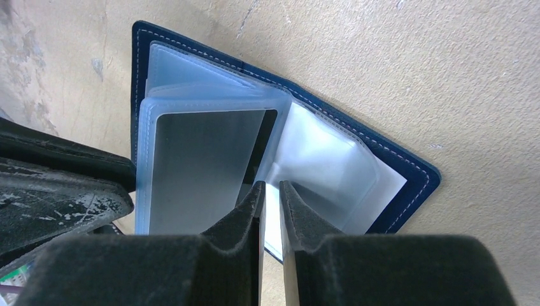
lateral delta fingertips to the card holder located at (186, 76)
left: 43mm

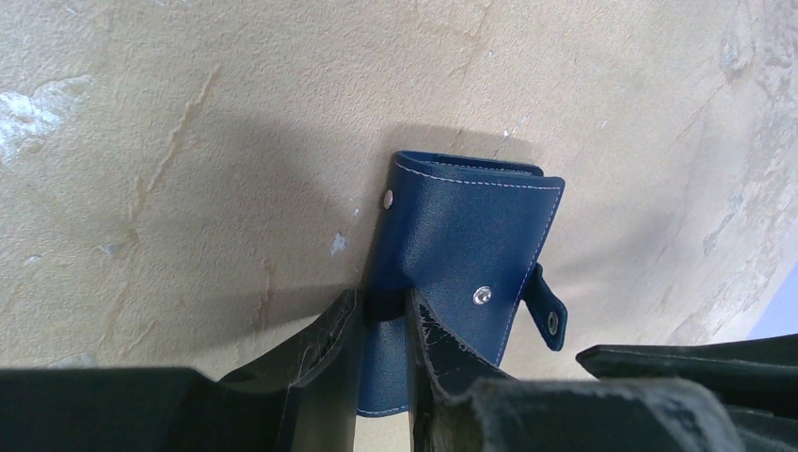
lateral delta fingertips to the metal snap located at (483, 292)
right: 40mm

